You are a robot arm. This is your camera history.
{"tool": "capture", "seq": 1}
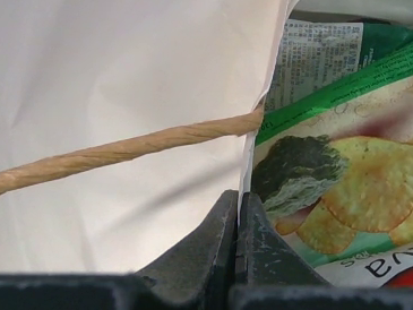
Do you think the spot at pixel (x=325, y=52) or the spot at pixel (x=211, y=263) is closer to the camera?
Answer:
The spot at pixel (x=211, y=263), by the look of it.
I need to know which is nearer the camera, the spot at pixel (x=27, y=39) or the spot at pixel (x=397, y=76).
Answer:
That's the spot at pixel (x=397, y=76).
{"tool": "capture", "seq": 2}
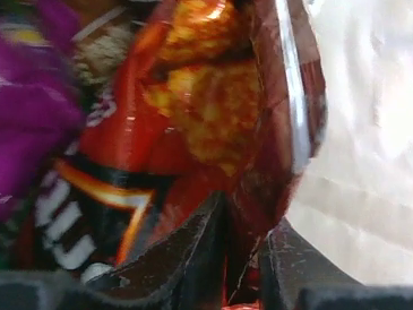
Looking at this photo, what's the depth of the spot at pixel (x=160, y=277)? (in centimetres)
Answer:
Approximately 8.0 cm.
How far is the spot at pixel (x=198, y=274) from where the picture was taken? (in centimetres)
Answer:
8.9 cm or so.
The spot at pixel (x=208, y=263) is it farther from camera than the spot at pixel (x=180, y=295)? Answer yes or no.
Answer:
Yes
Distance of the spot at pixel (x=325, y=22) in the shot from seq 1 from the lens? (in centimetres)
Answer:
Depth: 28.2 cm.
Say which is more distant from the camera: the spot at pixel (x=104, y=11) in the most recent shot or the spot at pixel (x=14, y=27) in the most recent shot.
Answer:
The spot at pixel (x=104, y=11) in the most recent shot sits farther back.
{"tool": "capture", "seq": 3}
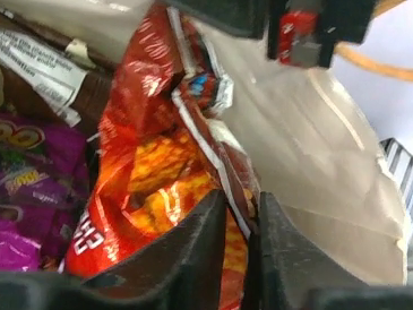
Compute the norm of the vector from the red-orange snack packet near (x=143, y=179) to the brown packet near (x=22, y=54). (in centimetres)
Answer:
Looks like 9.3 cm.
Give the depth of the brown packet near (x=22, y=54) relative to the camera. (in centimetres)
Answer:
Approximately 21.8 cm.
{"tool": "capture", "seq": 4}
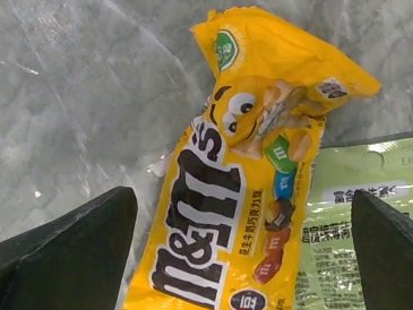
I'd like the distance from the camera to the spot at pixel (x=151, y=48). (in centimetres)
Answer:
Its depth is about 15.3 cm.
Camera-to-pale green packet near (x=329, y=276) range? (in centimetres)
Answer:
Looks like 17.1 cm.
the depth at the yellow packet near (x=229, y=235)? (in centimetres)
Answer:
Its depth is about 14.3 cm.
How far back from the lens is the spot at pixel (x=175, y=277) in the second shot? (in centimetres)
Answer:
Estimated at 7.9 cm.
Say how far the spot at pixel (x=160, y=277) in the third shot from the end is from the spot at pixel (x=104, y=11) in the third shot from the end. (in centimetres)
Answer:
About 25.0 cm, straight-line.
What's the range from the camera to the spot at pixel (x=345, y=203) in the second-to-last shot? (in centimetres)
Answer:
About 18.0 cm.
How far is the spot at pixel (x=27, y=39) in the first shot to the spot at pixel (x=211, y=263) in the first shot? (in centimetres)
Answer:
That's roughly 27.2 cm.
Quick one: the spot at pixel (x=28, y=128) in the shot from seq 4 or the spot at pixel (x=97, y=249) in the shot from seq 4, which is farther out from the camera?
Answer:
The spot at pixel (x=28, y=128) in the shot from seq 4 is further.
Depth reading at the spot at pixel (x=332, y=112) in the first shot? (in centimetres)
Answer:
26.5 cm from the camera.
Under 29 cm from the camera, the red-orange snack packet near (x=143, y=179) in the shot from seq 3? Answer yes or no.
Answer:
Yes
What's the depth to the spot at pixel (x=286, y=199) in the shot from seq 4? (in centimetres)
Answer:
Roughly 13.9 cm.
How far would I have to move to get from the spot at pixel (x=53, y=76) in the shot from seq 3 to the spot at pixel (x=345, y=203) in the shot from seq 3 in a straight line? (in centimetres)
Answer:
Roughly 15.0 cm.
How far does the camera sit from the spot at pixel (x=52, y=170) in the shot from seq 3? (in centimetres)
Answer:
I'd estimate 31.3 cm.
